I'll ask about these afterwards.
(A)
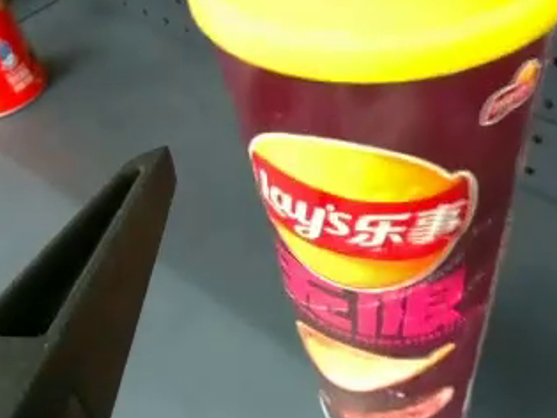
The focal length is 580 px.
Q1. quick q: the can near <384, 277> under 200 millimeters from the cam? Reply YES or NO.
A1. YES.

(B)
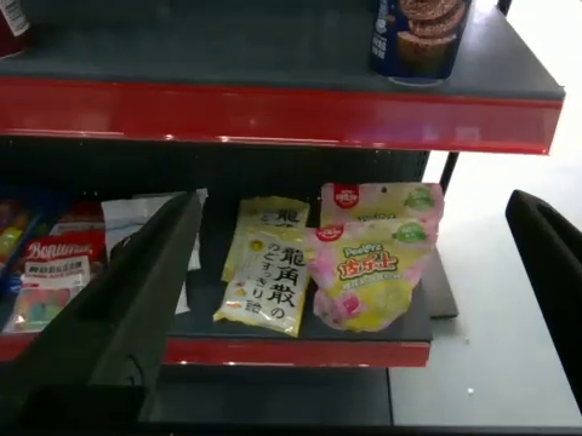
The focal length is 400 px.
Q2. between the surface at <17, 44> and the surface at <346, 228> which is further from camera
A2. surface at <346, 228>

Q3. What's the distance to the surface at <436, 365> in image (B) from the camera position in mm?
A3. 1011

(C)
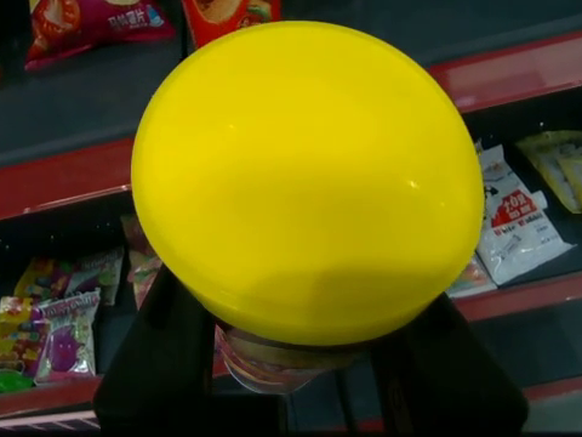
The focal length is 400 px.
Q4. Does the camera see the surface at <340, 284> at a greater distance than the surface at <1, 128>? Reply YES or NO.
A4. NO.

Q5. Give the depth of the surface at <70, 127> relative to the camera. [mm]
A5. 291

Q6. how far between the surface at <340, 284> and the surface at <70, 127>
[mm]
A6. 299

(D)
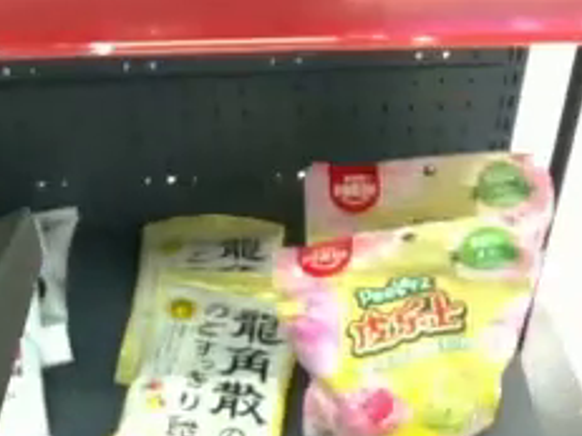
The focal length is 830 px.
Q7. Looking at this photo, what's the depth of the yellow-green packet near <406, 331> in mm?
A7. 538

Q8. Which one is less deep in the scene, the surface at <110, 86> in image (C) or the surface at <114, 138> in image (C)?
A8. surface at <114, 138> in image (C)

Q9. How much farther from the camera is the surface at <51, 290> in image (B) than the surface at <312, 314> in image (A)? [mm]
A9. 471

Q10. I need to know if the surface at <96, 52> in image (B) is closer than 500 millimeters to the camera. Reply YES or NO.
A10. YES.

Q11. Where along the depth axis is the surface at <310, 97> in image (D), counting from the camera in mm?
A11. 715

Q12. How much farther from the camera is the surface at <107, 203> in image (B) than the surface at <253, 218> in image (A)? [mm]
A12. 360

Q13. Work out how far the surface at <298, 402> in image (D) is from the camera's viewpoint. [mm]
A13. 640

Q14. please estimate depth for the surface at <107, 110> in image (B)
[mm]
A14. 277

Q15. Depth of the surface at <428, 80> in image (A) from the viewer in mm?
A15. 75

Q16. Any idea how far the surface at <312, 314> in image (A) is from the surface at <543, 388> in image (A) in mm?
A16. 143

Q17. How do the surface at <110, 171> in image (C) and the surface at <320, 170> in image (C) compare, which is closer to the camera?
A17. surface at <320, 170> in image (C)

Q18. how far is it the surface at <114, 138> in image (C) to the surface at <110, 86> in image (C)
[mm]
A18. 95

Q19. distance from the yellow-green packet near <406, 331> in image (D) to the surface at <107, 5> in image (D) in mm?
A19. 315

